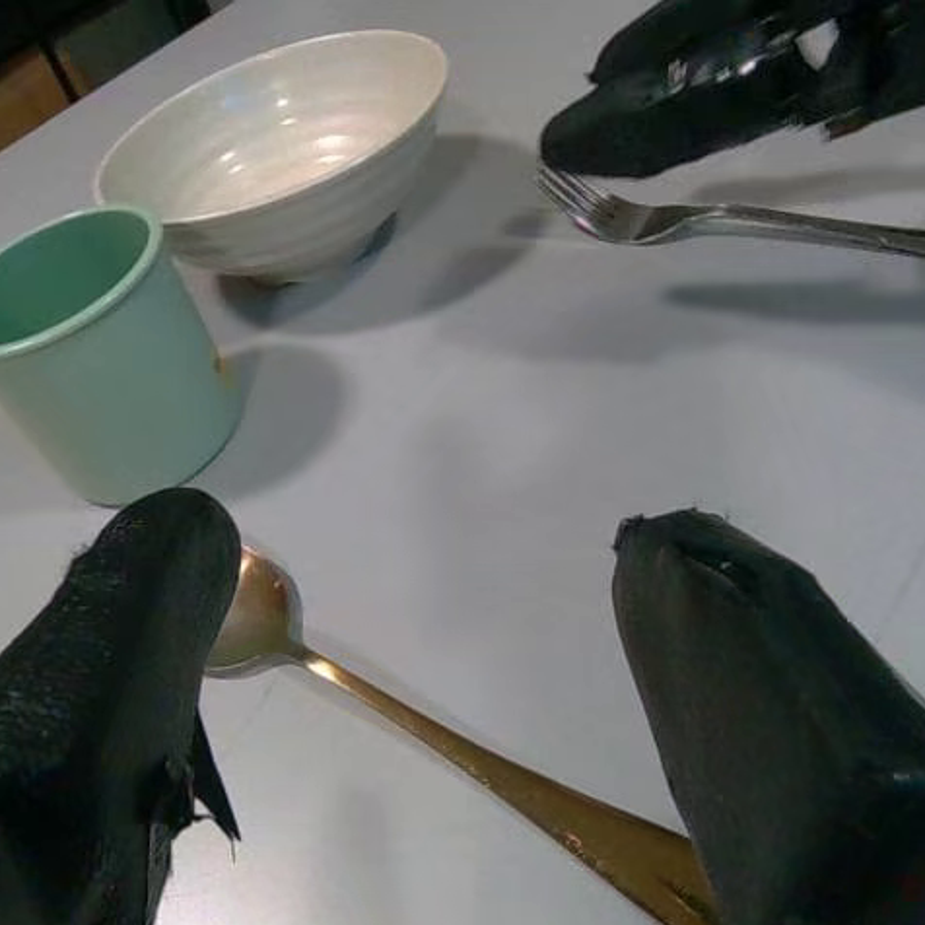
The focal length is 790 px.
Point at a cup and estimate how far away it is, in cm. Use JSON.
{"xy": [74, 325], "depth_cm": 22.5}
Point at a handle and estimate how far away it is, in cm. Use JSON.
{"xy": [646, 859], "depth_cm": 16.5}
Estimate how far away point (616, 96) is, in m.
0.213
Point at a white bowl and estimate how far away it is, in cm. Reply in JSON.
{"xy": [274, 166], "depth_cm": 39.1}
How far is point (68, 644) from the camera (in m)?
0.066
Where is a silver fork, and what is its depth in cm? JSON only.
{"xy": [597, 212], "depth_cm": 32.9}
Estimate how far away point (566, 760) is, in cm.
18.8
